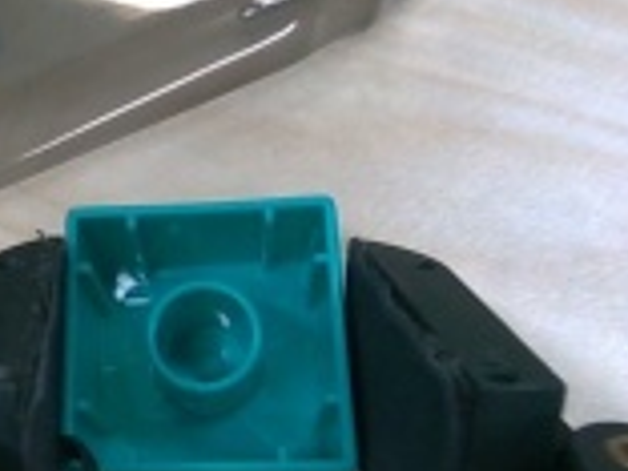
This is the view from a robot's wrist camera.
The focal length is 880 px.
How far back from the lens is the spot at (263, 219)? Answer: 9.6 cm
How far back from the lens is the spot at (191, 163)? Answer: 13.1 cm
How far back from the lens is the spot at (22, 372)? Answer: 7.2 cm
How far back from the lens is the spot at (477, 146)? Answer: 13.4 cm
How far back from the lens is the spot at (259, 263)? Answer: 10.2 cm
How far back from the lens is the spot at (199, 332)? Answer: 9.6 cm
